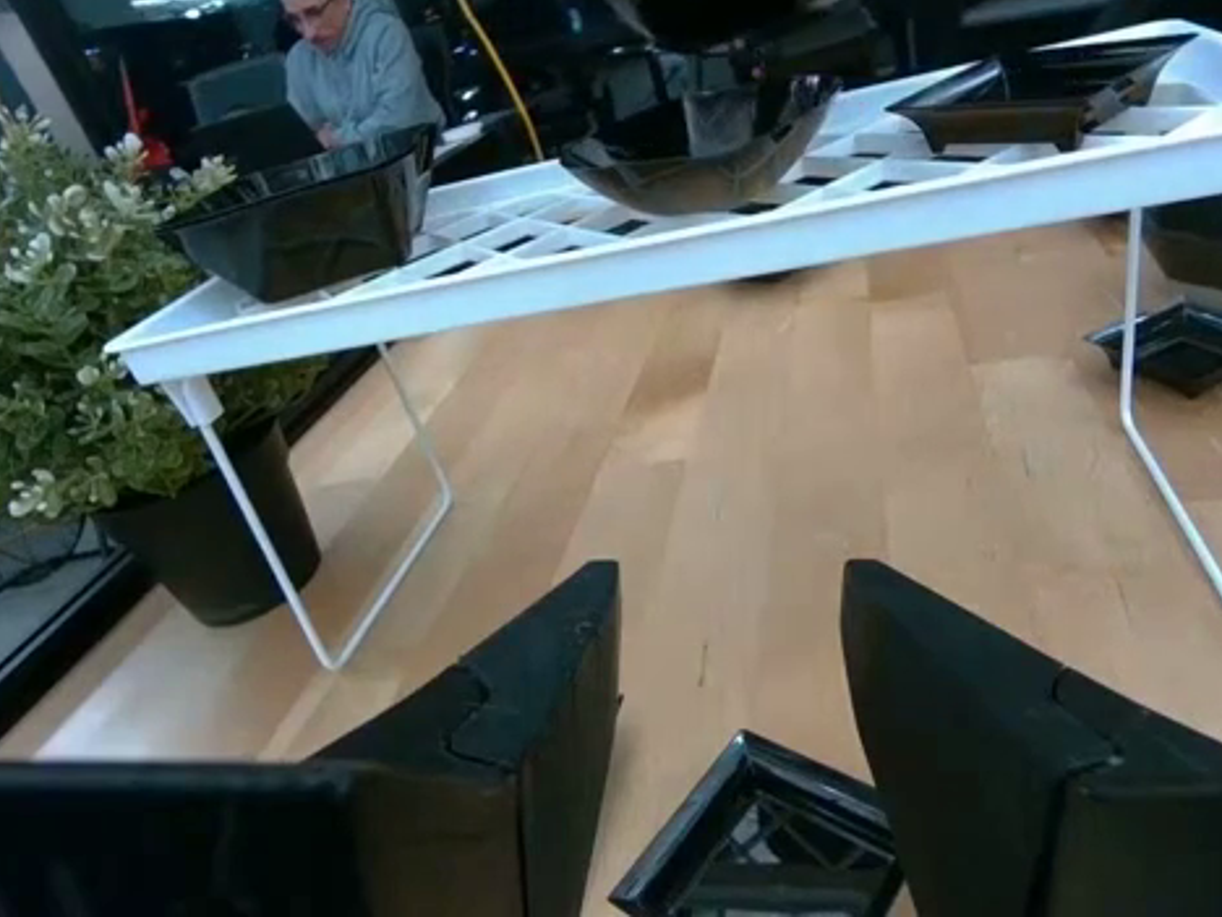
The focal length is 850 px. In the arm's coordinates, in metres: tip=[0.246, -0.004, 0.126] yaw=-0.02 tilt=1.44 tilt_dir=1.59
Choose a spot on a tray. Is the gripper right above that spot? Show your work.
Tray: pixel (1199, 340)
Where the gripper would land: below the picture
Gap right in the picture ≈ 0.207 m
Gap up in the picture ≈ 0.258 m
Picture right, in the arm's axes = (cos(yaw), sin(yaw)) = (cos(-0.02), sin(-0.02)) = (1.000, -0.020)
Picture up, in the arm's axes = (-sin(yaw), cos(yaw)) = (0.020, 1.000)
Move = gap right · picture right + gap up · picture up = 0.207 · (1.000, -0.020) + 0.258 · (0.020, 1.000) = (0.212, 0.254) m
Target = tip + move = (0.246, -0.004) + (0.212, 0.254) = (0.458, 0.250) m
Distance to move = √(0.212² + 0.254²) = 0.331 m
Lined up (within 0.02 m)? 0.331 ≥ 0.02, so no
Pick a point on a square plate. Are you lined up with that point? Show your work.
Square plate: pixel (776, 839)
Where the gripper would land: below the picture
Gap right in the picture ≈ -0.006 m
Gap up in the picture ≈ 0.065 m
Picture right, in the arm's axes = (cos(yaw), sin(yaw)) = (cos(-0.02), sin(-0.02)) = (1.000, -0.020)
Picture up, in the arm's axes = (-sin(yaw), cos(yaw)) = (0.020, 1.000)
Move = gap right · picture right + gap up · picture up = -0.006 · (1.000, -0.020) + 0.065 · (0.020, 1.000) = (-0.005, 0.065) m
Target = tip + move = (0.246, -0.004) + (-0.005, 0.065) = (0.241, 0.061) m
Distance to move = √((-0.005)² + 0.065²) = 0.065 m
Lined up (within 0.02 m)? 0.065 ≥ 0.02, so no
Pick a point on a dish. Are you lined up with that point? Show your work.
Dish: pixel (693, 155)
Where the gripper would land: below the picture
Gap right in the picture ≈ 0.007 m
Gap up in the picture ≈ 0.154 m
Picture right, in the arm's axes = (cos(yaw), sin(yaw)) = (cos(-0.02), sin(-0.02)) = (1.000, -0.020)
Picture up, in the arm's axes = (-sin(yaw), cos(yaw)) = (0.020, 1.000)
Move = gap right · picture right + gap up · picture up = 0.007 · (1.000, -0.020) + 0.154 · (0.020, 1.000) = (0.010, 0.154) m
Target = tip + move = (0.246, -0.004) + (0.010, 0.154) = (0.256, 0.150) m
Distance to move = √(0.010² + 0.154²) = 0.154 m
Lined up (within 0.02 m)? 0.154 ≥ 0.02, so no
